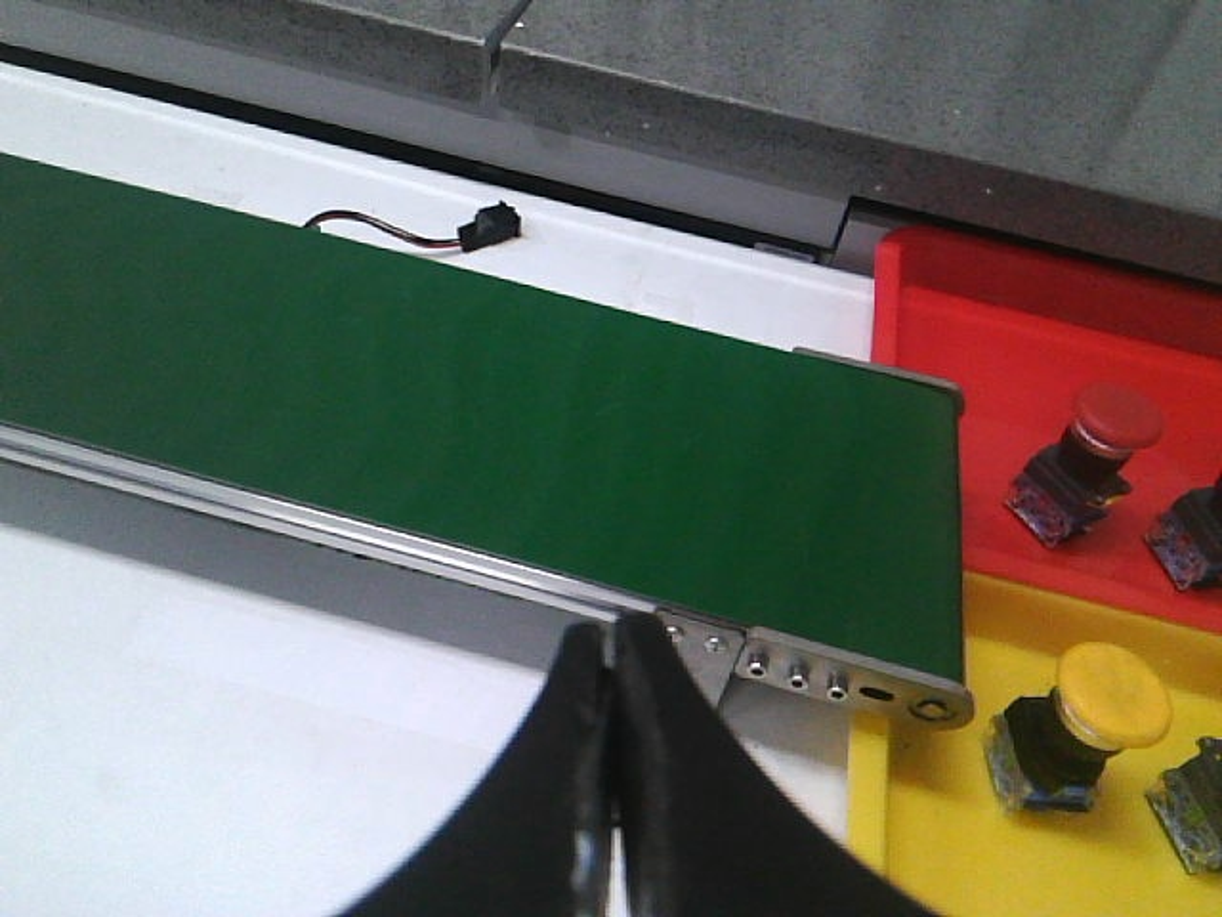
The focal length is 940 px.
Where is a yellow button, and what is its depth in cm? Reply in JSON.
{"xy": [1089, 713], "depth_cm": 31.7}
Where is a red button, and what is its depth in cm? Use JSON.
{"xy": [1095, 428], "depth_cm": 40.8}
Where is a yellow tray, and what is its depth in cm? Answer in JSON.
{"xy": [917, 812], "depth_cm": 36.2}
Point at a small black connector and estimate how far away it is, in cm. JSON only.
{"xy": [493, 228], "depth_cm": 56.1}
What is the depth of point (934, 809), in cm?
36.4
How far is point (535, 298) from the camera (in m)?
0.43
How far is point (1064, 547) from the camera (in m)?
0.46
